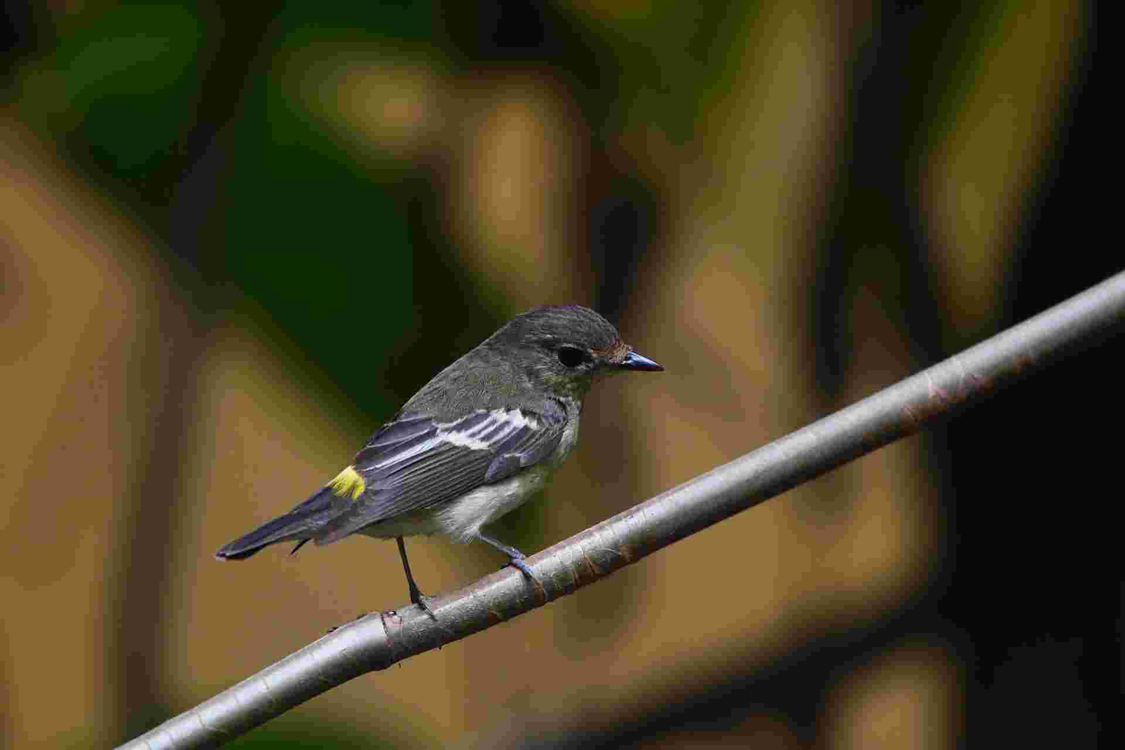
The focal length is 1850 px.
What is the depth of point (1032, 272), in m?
0.602
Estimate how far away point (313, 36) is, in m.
0.554
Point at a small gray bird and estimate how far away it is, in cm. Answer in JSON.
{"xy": [466, 440], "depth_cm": 46.6}
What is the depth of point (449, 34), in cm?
58.1
